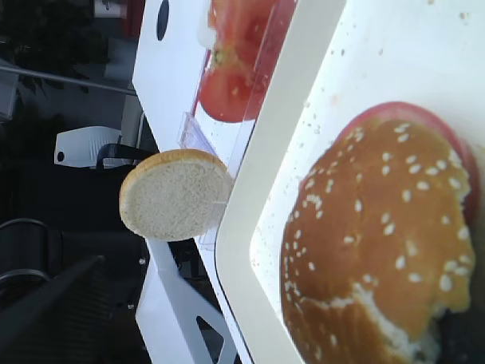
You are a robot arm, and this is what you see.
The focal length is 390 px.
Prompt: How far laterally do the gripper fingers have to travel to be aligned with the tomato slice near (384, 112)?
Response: About 0.053 metres right.

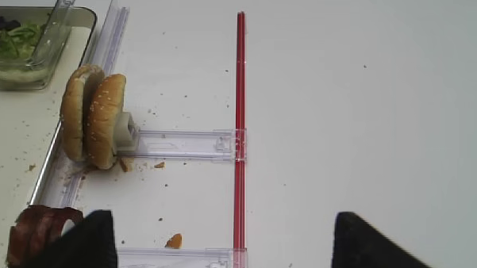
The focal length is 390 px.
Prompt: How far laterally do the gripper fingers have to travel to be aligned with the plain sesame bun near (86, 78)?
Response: About 0.122 metres left.

